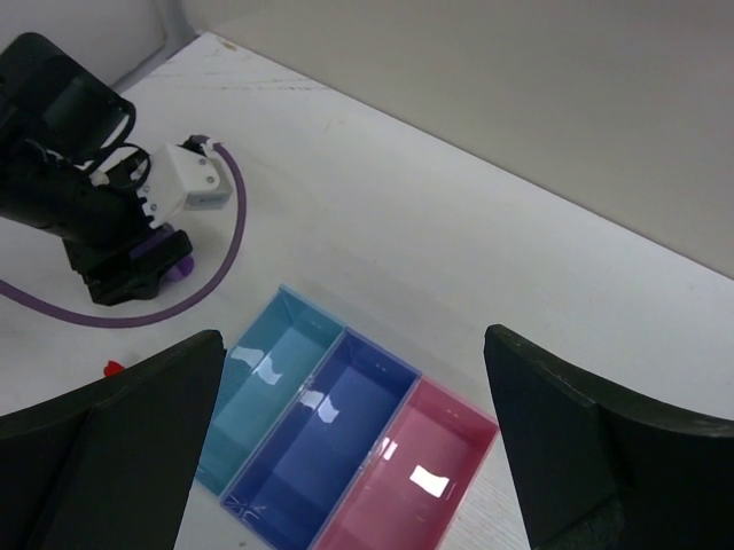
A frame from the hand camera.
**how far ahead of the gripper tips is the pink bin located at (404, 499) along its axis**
2.2 centimetres

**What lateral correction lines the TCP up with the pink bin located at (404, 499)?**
right: 3.5 centimetres

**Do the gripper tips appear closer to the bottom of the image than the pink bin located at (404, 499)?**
no

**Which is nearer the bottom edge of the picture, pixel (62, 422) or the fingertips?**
pixel (62, 422)

